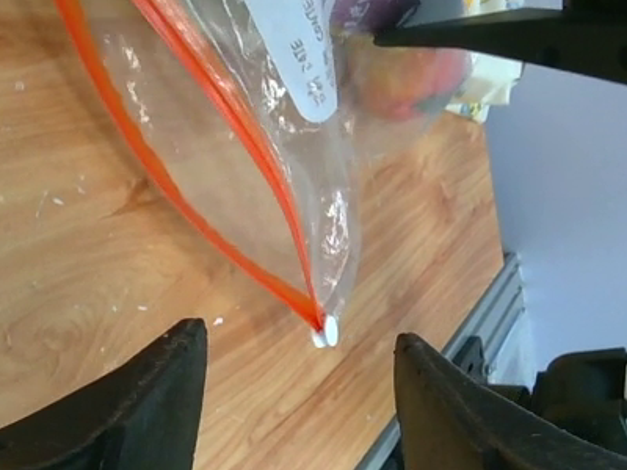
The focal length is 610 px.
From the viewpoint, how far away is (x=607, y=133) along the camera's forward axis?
0.685 meters

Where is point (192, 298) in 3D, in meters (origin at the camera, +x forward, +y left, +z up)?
(0.268, 0.054, -0.028)

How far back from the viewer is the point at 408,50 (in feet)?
1.154

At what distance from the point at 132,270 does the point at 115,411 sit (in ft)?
0.519

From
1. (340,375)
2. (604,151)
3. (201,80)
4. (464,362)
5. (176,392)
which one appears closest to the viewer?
(176,392)

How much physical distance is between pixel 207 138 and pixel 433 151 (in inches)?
12.28

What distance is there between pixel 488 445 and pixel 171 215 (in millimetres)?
204

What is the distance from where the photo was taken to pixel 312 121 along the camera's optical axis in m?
0.242

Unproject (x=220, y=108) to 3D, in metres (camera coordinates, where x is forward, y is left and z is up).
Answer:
(0.207, 0.031, 0.042)

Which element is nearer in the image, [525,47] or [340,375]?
[525,47]

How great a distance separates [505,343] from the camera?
688mm

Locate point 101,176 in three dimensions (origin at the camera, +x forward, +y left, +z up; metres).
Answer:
(0.231, 0.080, 0.022)

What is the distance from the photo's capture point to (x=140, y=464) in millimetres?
86

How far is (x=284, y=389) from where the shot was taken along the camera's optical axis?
1.053 feet

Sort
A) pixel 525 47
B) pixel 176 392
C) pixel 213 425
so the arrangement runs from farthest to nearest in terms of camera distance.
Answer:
1. pixel 213 425
2. pixel 525 47
3. pixel 176 392

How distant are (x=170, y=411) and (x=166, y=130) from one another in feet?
0.560

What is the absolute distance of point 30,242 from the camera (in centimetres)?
20.3

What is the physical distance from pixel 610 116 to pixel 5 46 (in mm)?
642

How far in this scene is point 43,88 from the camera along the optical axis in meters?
0.213

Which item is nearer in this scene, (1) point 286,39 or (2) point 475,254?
(1) point 286,39

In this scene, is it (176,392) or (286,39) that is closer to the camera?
(176,392)

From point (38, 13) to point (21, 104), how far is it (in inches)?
1.35

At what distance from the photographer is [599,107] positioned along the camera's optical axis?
2.228 ft
